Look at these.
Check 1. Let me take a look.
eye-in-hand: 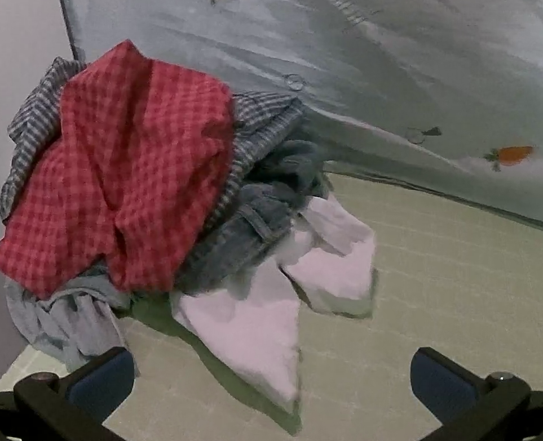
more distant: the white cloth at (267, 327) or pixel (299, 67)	pixel (299, 67)
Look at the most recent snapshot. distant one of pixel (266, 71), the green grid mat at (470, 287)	pixel (266, 71)
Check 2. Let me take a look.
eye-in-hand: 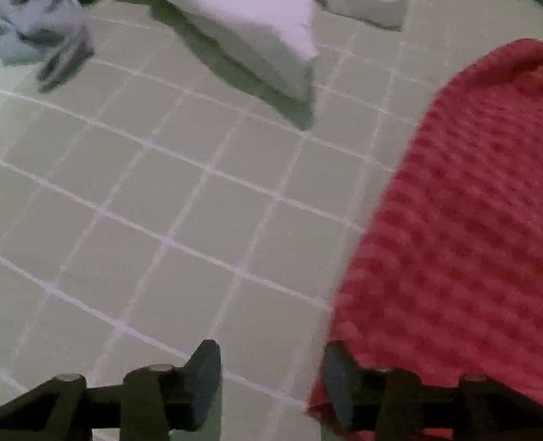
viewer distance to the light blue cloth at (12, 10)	23 cm
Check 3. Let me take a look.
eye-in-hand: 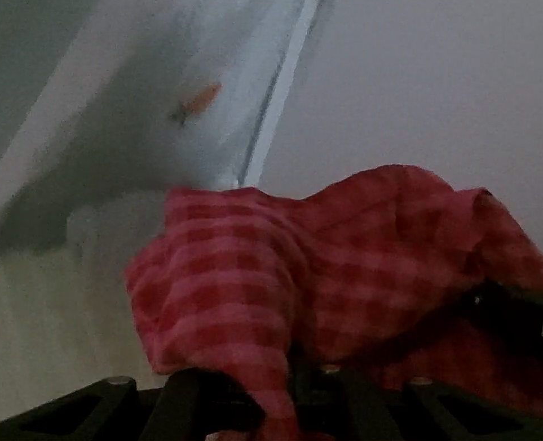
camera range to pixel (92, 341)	34 cm
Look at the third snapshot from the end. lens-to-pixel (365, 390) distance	35 cm
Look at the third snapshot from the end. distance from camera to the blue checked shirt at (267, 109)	49 cm
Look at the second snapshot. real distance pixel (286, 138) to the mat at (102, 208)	11 cm
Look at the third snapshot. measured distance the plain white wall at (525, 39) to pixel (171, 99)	37 cm
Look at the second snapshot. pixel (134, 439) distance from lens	7 cm
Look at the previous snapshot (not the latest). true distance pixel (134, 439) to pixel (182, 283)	12 cm
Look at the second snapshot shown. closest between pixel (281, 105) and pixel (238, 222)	pixel (238, 222)
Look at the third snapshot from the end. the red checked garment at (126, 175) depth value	40 cm
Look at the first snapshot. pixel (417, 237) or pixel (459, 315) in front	pixel (459, 315)
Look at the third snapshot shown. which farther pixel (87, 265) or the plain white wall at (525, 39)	pixel (87, 265)
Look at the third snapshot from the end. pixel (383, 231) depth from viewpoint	54 cm
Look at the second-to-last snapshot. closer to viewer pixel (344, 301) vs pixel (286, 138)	pixel (344, 301)
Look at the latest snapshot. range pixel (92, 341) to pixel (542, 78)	47 cm
